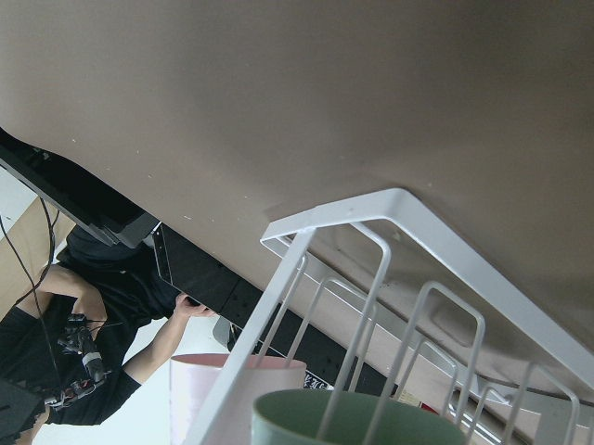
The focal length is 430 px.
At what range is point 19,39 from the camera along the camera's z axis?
223 millimetres

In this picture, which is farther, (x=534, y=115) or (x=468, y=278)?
(x=468, y=278)

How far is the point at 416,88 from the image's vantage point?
12.0cm

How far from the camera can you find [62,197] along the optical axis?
1.405 ft

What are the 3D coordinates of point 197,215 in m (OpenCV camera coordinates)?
(-0.081, -0.008, 0.348)

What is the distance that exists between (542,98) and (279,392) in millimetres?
157

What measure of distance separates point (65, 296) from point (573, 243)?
152.2 centimetres

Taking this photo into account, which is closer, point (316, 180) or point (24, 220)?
point (316, 180)

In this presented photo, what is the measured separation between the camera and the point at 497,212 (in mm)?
150

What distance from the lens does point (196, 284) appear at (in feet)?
1.498

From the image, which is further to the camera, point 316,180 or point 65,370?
point 65,370

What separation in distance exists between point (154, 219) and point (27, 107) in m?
0.188

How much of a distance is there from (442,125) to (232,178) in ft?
0.460

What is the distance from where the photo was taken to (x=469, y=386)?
0.222 metres

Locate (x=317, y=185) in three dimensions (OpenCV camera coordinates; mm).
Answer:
(9, -18, 199)

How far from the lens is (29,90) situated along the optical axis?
28.5cm

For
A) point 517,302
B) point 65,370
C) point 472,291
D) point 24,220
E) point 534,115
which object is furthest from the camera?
point 65,370

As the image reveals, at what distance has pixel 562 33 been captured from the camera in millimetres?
88

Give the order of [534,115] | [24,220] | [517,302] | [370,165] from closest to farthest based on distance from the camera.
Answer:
[534,115] → [370,165] → [517,302] → [24,220]

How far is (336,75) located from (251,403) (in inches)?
6.15

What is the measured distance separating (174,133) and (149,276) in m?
1.290

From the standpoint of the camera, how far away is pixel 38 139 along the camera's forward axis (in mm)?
361

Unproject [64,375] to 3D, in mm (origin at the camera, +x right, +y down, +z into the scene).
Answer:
(-685, 444, 1266)
